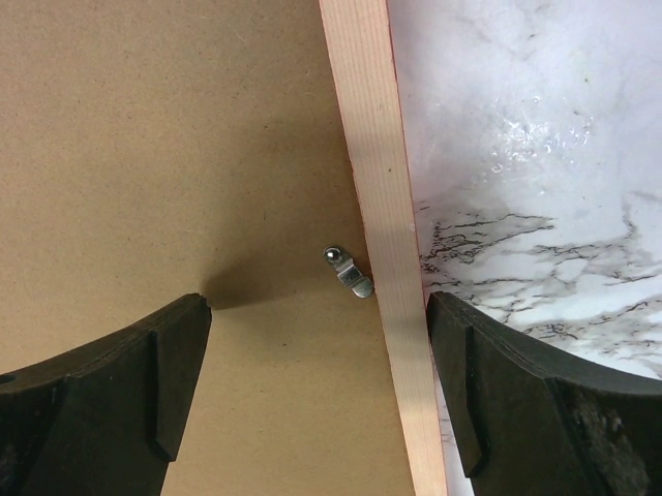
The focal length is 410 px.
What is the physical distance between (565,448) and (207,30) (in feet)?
0.427

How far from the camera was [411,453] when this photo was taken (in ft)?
0.587

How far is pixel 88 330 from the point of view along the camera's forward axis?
171 millimetres

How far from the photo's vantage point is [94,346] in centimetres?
9.4

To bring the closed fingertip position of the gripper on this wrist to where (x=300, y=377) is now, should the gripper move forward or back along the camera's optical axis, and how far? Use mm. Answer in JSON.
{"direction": "forward", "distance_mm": 26}

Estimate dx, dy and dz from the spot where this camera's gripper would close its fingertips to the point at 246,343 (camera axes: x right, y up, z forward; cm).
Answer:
(-3.0, -1.9, 1.9)

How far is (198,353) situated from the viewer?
13.8 cm

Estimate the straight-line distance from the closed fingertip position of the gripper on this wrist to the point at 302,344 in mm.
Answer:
26

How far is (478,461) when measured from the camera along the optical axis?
0.101 m

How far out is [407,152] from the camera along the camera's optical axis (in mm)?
130

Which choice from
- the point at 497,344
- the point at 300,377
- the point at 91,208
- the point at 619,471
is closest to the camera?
the point at 619,471

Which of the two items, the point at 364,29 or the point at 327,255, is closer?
the point at 364,29

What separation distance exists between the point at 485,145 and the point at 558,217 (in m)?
0.037

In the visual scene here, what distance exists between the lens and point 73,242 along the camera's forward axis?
0.152m

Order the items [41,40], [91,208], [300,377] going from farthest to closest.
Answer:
[300,377] → [91,208] → [41,40]

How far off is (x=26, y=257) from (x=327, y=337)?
0.401 feet

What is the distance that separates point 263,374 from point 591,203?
0.141m

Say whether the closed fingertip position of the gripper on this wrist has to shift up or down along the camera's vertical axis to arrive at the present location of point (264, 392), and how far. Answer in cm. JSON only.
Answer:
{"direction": "down", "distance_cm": 4.4}

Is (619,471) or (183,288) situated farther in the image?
(183,288)

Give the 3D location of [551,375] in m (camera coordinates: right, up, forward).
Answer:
(0.039, -0.023, 0.073)

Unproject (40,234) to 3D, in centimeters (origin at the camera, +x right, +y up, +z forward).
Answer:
(-11.1, 0.6, 15.2)

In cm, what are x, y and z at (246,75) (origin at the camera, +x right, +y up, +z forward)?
(-2.6, 5.2, 12.0)

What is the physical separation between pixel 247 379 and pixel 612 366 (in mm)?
153

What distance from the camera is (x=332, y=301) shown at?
15.5cm

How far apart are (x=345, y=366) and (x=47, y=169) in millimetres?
133

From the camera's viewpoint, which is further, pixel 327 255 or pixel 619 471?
pixel 327 255

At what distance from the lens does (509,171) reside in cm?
12.9
